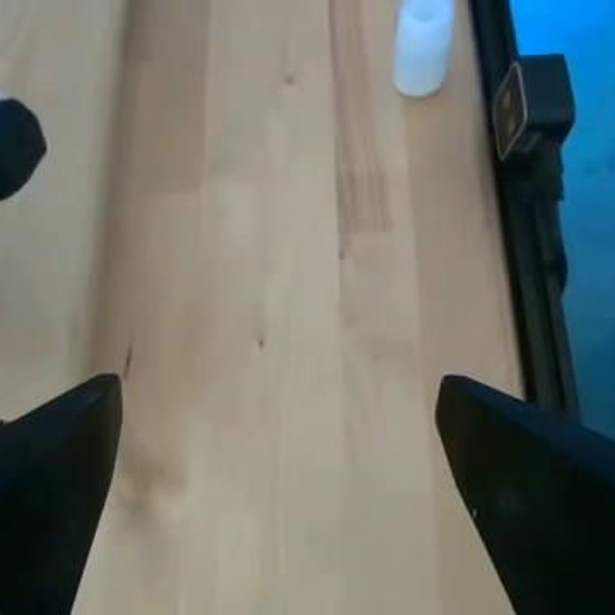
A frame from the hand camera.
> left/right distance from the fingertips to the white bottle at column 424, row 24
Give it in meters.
right 0.105m
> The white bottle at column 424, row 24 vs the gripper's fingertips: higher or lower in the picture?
higher
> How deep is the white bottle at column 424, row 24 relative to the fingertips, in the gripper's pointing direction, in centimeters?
26.5cm
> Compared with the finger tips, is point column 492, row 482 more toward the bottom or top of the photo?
bottom
